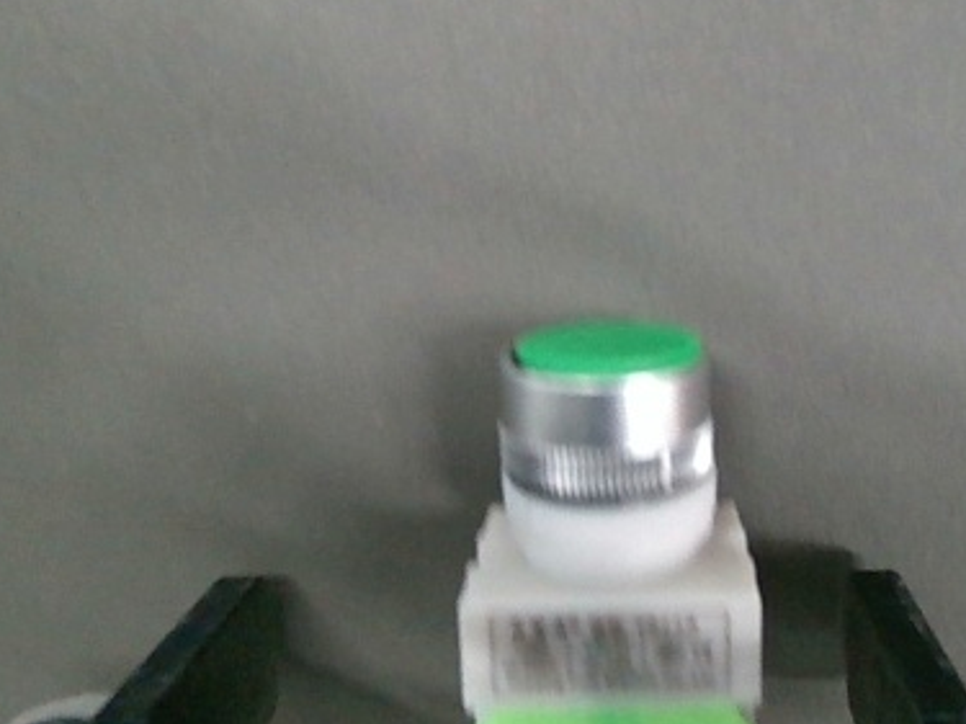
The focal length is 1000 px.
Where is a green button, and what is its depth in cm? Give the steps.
Pixel: (586, 349)
Opposite edges: (516, 347), (701, 347)
Size in the image = 701 - 516 = 185 px
Real size ≈ 2.4 cm
Depth = focal length * real size / size in the image = 1000 * 2.4 / 185 = 13.0 cm
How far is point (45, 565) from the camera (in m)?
0.148
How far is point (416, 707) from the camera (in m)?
0.152
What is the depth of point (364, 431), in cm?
14.5
